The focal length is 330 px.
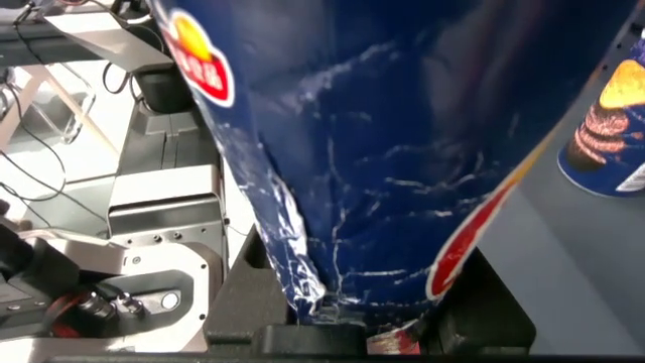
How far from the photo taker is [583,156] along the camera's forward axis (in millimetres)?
258

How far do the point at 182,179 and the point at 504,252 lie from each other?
0.379 metres

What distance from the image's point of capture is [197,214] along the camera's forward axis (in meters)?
0.430

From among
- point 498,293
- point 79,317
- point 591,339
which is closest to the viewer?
point 498,293

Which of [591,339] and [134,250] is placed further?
[134,250]

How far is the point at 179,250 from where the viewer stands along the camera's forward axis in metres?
0.395

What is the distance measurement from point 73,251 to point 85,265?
0.067 ft

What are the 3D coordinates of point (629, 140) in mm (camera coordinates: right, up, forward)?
(209, 28, 225)

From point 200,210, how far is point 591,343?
15.76 inches

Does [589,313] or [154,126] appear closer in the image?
[589,313]

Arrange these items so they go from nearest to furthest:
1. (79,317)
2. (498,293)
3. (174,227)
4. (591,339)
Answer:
(498,293)
(591,339)
(79,317)
(174,227)

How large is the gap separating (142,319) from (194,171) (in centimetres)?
18.9

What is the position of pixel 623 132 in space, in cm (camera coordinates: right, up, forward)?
(20.6, 3.4, 22.6)

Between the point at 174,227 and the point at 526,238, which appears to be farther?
the point at 174,227

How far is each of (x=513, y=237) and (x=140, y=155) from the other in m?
0.470

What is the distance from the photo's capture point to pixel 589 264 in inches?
9.24

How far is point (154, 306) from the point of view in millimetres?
355

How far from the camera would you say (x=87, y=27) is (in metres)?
0.381

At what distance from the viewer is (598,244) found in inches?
9.57

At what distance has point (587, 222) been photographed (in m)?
0.254

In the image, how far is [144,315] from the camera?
1.140 feet

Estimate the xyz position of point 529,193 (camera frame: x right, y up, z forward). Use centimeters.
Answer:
(17.2, -1.0, 27.4)

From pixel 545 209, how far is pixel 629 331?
0.092m
